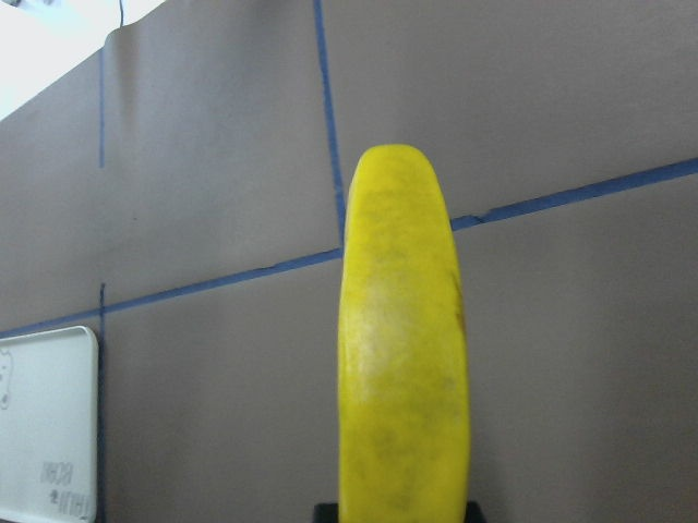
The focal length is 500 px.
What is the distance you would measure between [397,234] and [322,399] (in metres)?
0.363

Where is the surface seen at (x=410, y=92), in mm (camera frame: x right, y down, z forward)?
(54, -151, 453)

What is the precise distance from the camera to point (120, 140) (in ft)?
2.314

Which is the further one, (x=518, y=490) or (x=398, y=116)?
(x=398, y=116)

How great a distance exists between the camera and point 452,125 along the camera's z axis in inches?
16.80

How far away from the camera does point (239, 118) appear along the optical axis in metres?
0.574

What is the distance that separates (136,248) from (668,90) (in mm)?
591

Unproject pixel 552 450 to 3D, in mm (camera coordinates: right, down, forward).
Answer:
(142, 134, 354)

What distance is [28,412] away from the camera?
75.3 cm

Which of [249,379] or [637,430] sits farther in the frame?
[249,379]

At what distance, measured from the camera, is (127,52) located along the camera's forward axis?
72.3 cm

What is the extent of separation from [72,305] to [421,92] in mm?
579

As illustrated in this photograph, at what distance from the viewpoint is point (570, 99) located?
14.78 inches

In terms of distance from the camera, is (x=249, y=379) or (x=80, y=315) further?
(x=80, y=315)

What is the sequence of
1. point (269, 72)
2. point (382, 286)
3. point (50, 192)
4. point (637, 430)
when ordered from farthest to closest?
point (50, 192)
point (269, 72)
point (637, 430)
point (382, 286)

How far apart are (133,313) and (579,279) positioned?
0.523 meters

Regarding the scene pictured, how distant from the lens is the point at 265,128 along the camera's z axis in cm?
54.9

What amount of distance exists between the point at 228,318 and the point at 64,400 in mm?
336

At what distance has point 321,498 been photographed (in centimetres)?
45.3

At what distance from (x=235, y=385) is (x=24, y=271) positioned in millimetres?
513

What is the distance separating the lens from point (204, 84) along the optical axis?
2.023 feet

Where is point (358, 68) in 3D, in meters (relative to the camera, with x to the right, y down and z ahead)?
(0.008, -0.186, 0.489)

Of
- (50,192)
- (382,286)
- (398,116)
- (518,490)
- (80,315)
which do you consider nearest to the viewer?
(382,286)
